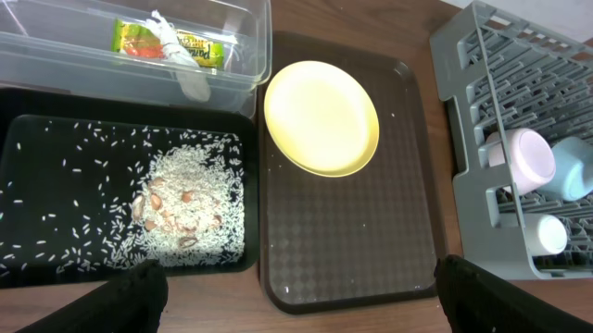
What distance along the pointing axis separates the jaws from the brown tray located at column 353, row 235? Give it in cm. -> 26.8 centimetres
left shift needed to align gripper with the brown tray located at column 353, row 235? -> nope
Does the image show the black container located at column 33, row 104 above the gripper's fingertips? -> yep
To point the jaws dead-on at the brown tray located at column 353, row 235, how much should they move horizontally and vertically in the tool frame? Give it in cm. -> 7.7 centimetres to the right, 20.2 centimetres down
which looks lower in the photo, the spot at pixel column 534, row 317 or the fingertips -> the spot at pixel column 534, row 317
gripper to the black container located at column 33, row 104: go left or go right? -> left
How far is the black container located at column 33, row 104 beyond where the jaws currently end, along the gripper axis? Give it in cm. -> 23.6 centimetres
